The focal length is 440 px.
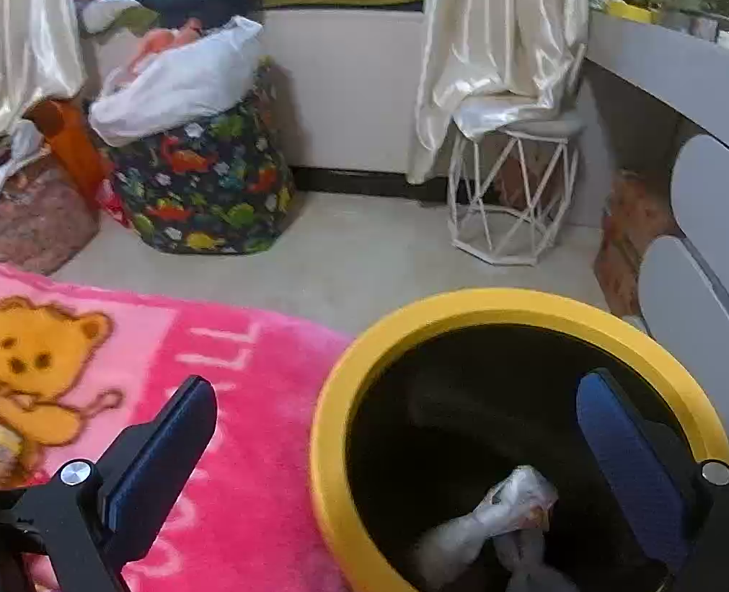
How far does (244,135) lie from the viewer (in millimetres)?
1034

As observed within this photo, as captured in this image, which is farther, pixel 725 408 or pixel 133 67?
pixel 133 67

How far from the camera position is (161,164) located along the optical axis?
1.00 metres

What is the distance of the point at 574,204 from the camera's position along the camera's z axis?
4.480ft

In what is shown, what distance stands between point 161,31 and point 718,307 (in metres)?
1.35

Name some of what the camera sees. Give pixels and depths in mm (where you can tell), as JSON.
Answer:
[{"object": "dinosaur-print bag", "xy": [204, 190], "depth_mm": 1065}, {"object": "white wire stool", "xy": [510, 190]}, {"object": "pink teddy-bear blanket", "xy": [219, 378]}]

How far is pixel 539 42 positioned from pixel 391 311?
0.78 m

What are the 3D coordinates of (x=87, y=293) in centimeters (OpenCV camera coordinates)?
(-26.1, 0.3, 36.0)

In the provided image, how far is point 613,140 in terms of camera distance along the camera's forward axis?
3.894ft

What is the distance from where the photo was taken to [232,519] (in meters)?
0.22

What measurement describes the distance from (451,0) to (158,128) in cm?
81.5

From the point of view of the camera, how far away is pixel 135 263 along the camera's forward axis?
1215 millimetres

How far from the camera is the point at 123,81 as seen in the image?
0.92m

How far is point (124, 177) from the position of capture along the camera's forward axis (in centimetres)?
105.6

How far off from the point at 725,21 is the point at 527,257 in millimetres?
920

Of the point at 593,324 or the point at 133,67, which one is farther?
the point at 133,67

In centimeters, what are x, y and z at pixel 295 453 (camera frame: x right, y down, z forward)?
(-4.4, 9.9, 26.3)

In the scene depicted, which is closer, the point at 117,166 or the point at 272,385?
the point at 272,385
